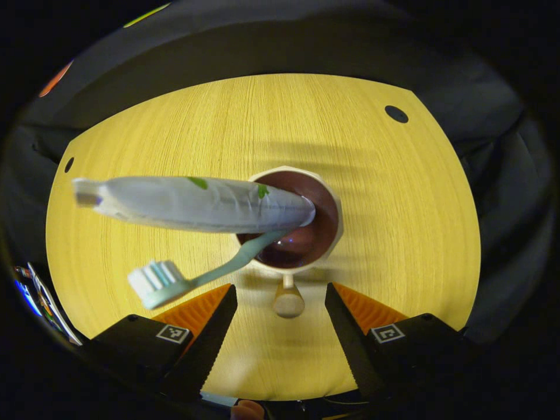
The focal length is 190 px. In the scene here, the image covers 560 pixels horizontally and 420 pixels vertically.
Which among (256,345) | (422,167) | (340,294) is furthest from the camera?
(422,167)

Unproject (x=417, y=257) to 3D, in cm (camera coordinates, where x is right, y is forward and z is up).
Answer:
(20.8, 21.8, -8.1)

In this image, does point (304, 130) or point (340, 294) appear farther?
point (304, 130)

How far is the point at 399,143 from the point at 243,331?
0.430 meters

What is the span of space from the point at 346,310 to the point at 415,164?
30.4 cm

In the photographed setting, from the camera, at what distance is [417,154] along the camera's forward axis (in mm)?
263

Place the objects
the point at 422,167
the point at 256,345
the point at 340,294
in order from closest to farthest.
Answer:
the point at 340,294
the point at 256,345
the point at 422,167

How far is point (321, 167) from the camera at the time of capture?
25.7 cm

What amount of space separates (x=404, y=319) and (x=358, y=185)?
214 mm

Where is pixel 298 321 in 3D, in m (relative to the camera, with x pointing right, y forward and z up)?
(0.024, 0.208, -0.169)

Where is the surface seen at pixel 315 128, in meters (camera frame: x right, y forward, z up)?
(0.057, 0.270, 0.150)

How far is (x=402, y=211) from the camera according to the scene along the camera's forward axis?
0.238m

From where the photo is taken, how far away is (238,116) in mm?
276

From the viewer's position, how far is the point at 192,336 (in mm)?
65

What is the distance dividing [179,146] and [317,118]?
0.239 metres

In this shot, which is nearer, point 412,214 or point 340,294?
point 340,294

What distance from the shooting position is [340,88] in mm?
286

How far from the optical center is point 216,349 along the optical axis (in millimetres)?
79

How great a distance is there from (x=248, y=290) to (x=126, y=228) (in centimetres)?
22.8

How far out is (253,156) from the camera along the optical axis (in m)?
0.262

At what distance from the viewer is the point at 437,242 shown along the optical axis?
221 mm
